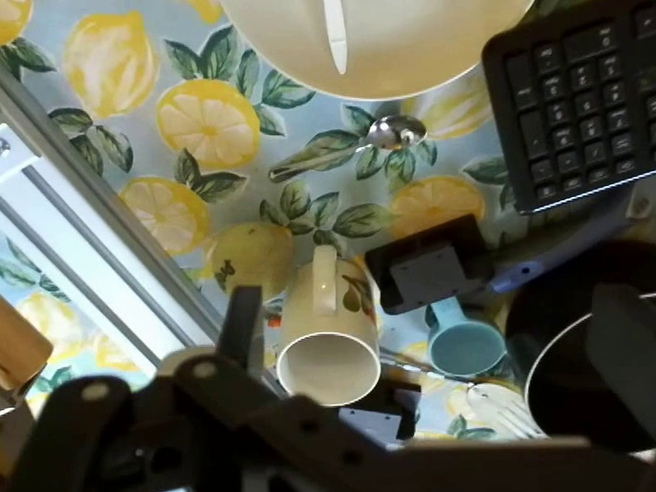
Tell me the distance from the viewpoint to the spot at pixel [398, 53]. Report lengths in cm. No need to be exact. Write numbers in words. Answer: forty-two centimetres
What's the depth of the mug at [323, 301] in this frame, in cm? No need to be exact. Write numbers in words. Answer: forty-six centimetres
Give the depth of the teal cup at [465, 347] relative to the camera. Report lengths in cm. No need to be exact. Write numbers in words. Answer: fifty-seven centimetres
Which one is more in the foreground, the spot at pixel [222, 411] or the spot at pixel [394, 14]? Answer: the spot at pixel [222, 411]
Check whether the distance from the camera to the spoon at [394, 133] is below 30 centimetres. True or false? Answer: false
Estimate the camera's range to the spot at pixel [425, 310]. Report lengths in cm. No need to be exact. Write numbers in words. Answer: fifty-eight centimetres
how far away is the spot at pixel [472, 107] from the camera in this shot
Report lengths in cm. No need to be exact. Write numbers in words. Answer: forty-six centimetres
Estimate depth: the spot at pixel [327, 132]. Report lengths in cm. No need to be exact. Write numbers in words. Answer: forty-seven centimetres
